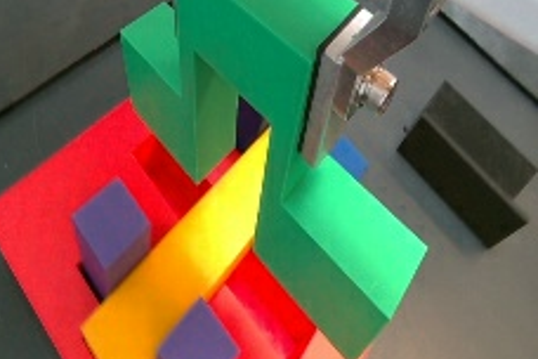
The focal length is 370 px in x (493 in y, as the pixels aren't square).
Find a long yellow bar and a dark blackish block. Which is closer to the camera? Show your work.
Long yellow bar: at (126, 334), depth ≈ 20.2 cm
Dark blackish block: at (470, 164), depth ≈ 36.0 cm
Depths: 20.2 < 36.0
Closer: long yellow bar
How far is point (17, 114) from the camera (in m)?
0.34
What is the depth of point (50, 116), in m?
0.34
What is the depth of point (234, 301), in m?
0.25
